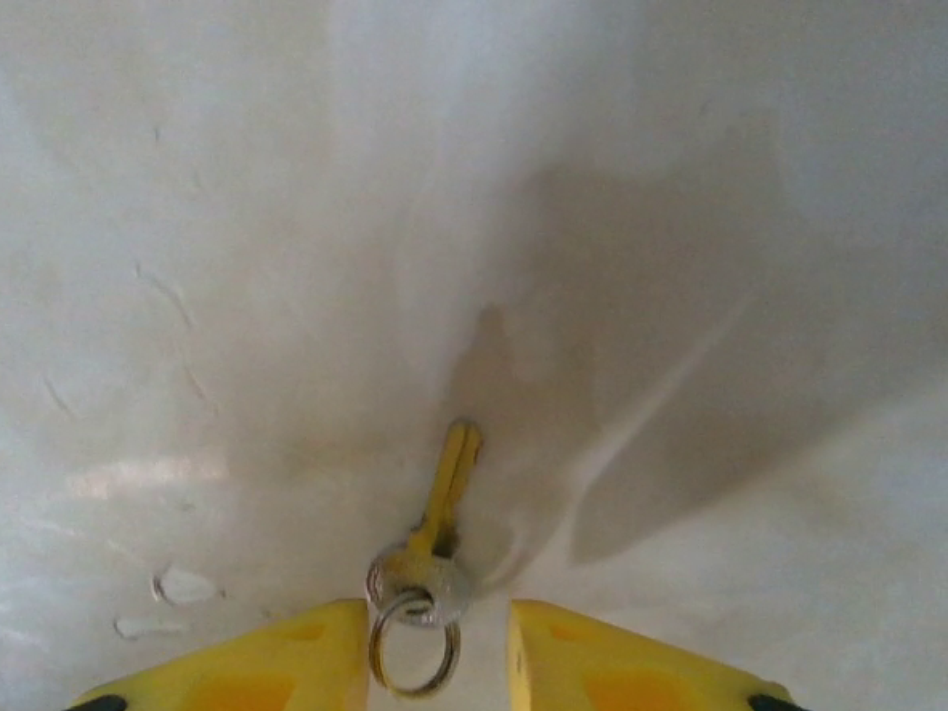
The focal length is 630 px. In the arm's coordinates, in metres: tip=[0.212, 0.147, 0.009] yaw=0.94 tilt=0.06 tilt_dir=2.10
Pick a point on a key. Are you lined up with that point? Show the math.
Key: pixel (419, 565)
Spot straight below the gripper: (438, 624)
Offset right in the picture ≈ -0.003 m
Offset up in the picture ≈ 0.010 m
Picture right, in the arm's axes = (cos(yaw), sin(yaw)) = (cos(0.94), sin(0.94)) = (0.590, 0.808)
Picture up, in the arm's axes = (-sin(yaw), cos(yaw)) = (-0.808, 0.590)
Move = offset right × picture right + offset up × picture up = -0.003 × (0.590, 0.808) + 0.010 × (-0.808, 0.590) = (-0.010, 0.003) m
Goal = tip + move = (0.212, 0.147) + (-0.010, 0.003) = (0.202, 0.150) m
Length of the move = √((-0.010)² + 0.003²) = 0.010 m
Lined up (within 0.02 m)? 0.010 < 0.02, so yes
